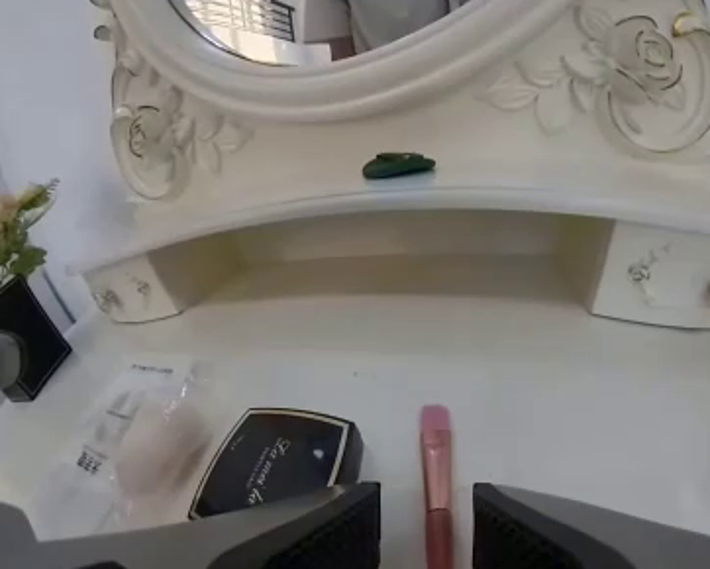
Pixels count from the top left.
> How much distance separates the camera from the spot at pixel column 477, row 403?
0.135 metres
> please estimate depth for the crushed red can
not found
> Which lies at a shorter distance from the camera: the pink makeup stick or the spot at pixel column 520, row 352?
the pink makeup stick
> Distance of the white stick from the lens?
not in the image
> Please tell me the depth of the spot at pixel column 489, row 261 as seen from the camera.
0.261 metres
